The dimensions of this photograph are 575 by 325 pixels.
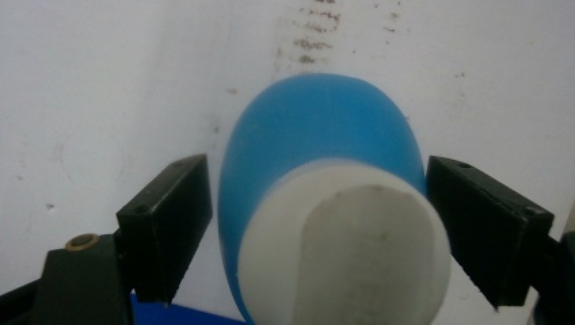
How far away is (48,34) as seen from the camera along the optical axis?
21.7 cm

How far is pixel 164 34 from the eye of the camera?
0.217 metres

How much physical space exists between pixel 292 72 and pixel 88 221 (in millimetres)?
201

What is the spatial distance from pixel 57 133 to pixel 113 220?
7.9cm

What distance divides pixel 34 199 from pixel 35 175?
0.066ft

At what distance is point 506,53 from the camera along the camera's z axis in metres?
0.220

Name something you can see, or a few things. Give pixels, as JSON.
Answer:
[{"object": "white cap", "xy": [346, 244]}]

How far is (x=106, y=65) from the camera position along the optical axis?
8.65 inches

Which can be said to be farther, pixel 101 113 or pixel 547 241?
pixel 101 113

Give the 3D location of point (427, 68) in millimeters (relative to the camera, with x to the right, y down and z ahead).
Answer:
(106, -71, 221)

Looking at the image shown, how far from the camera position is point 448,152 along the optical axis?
9.04 inches

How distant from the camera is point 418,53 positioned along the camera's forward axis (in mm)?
219

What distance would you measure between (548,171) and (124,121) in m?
0.335

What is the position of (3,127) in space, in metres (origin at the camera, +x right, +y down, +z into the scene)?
(-0.219, -0.027, 0.225)

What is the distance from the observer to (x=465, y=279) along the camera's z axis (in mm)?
243

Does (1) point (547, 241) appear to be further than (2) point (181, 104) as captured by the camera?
No

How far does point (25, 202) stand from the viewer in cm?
23.3
